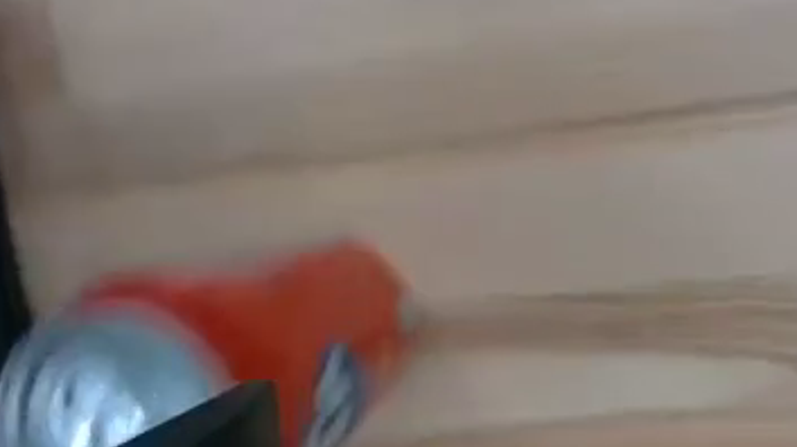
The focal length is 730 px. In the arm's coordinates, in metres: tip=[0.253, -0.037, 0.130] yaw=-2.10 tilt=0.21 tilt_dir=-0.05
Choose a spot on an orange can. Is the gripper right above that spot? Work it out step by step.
Orange can: pixel (294, 323)
Spot straight below the gripper: (558, 276)
Offset right in the picture ≈ -0.061 m
Offset up in the picture ≈ 0.001 m
Picture right, in the arm's axes = (cos(yaw), sin(yaw)) = (cos(-2.10), sin(-2.10)) = (-0.505, -0.863)
Picture up, in the arm's axes = (-sin(yaw), cos(yaw)) = (0.863, -0.505)
Move = offset right · picture right + offset up · picture up = -0.061 · (-0.505, -0.863) + 0.001 · (0.863, -0.505) = (0.032, 0.052) m
Goal = tip + move = (0.253, -0.037) + (0.032, 0.052) = (0.285, 0.015) m
Length of the move = √(0.032² + 0.052²) = 0.061 m
Lined up (within 0.02 m)? 0.061 ≥ 0.02, so no
